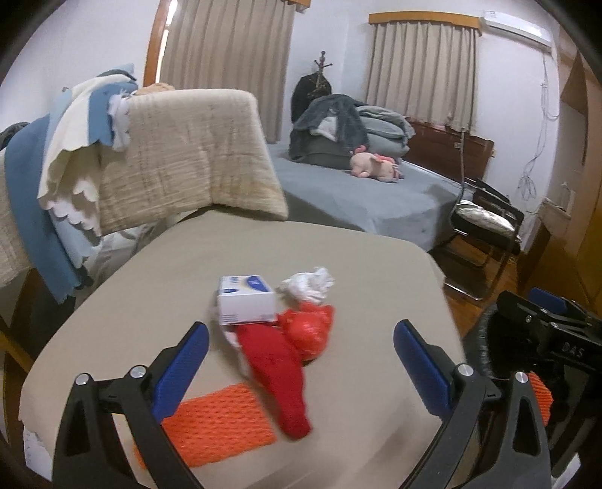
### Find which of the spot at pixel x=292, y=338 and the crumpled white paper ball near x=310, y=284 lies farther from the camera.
crumpled white paper ball near x=310, y=284

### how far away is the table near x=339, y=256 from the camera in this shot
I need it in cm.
42.6

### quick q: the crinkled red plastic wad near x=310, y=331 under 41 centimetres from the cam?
yes

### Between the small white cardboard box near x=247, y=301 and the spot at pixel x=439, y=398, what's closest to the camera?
spot at pixel x=439, y=398

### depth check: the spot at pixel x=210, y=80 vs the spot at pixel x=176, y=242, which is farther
spot at pixel x=210, y=80

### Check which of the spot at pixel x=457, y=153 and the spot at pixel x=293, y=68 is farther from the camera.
spot at pixel x=293, y=68

